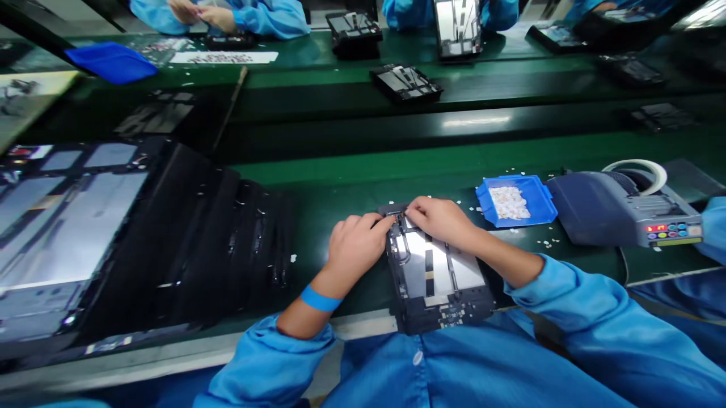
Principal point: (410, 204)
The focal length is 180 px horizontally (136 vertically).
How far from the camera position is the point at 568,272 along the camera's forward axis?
0.242 m

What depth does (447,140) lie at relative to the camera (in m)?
0.651

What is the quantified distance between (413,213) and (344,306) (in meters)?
0.252

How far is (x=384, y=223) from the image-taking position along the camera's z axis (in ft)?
1.011

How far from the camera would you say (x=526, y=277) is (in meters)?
0.255

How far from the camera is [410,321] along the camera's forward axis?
0.287m

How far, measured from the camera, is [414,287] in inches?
11.83

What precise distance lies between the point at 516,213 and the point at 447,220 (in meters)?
0.235

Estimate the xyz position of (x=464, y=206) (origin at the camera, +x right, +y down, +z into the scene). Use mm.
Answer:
(127, 7, 421)

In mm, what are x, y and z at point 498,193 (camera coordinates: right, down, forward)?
(211, -33, 431)

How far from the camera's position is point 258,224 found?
0.292 m

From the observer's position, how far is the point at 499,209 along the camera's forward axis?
1.367ft

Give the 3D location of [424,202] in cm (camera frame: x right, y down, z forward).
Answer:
(2.4, -0.4, 30.9)

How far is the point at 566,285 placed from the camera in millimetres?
230
